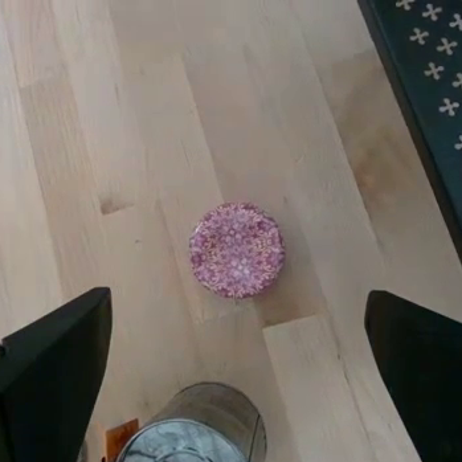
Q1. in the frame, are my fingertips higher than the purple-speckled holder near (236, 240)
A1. Nope.

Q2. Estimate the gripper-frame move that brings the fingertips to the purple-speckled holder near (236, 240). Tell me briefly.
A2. It's 0.010 meters right, 0.043 meters down and 0.161 meters forward.

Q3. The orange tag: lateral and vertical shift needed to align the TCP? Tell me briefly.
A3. 0.058 meters left and 0.134 meters down should do it.

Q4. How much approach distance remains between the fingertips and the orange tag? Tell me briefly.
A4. Still 0.089 meters.

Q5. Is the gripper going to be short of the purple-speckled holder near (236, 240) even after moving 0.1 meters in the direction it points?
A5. Yep

